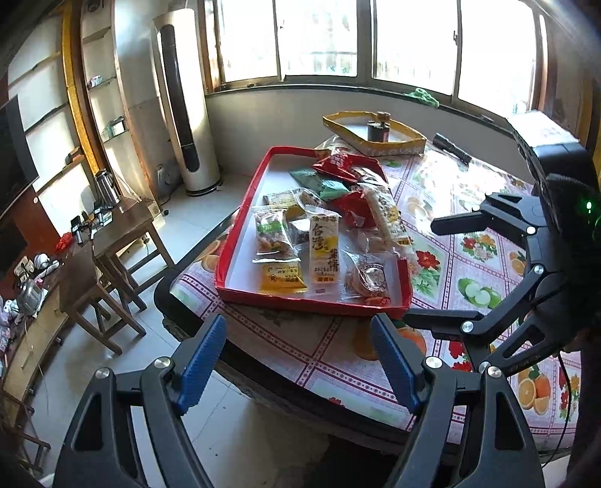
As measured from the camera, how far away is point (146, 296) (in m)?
1.157

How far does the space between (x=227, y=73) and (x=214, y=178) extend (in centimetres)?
101.3

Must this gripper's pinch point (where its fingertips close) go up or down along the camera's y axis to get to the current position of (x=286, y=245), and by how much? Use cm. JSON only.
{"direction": "up", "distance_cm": 4.4}

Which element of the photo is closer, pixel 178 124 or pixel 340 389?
pixel 340 389

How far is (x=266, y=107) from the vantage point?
1.474 meters

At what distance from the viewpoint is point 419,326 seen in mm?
130

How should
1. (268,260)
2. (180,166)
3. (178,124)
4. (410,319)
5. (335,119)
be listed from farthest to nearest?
(180,166)
(178,124)
(335,119)
(268,260)
(410,319)

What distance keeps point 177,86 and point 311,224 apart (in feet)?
5.853

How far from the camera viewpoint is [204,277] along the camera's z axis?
10.00 inches

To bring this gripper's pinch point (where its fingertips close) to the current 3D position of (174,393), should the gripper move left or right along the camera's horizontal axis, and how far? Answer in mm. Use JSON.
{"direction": "left", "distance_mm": 42}

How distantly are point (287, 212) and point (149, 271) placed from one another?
55.08 inches

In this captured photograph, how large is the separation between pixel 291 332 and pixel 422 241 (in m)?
0.232

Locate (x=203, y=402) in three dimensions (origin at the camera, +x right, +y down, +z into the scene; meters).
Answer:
(-0.396, 0.623, 0.766)

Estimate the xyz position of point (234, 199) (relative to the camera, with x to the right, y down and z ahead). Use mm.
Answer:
(-516, -445, 1808)

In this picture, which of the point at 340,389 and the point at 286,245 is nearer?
the point at 340,389

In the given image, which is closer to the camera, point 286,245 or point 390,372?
point 390,372

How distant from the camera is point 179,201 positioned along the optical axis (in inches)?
73.52

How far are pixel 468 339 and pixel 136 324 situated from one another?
1280 mm

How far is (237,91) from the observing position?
1452mm

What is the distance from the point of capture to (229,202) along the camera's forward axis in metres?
1.784

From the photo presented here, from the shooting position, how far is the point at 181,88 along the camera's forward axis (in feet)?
4.014

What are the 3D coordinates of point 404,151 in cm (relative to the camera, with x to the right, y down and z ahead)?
(25.4, -24.5, 47.2)

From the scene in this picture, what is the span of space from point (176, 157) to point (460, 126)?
2131mm

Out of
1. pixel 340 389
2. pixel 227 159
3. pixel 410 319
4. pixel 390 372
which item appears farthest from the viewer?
pixel 227 159

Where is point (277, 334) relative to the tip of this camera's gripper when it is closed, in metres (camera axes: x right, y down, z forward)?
(-0.021, 0.048, 0.097)

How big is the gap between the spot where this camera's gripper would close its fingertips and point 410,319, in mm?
74

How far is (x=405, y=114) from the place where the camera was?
110.8 centimetres
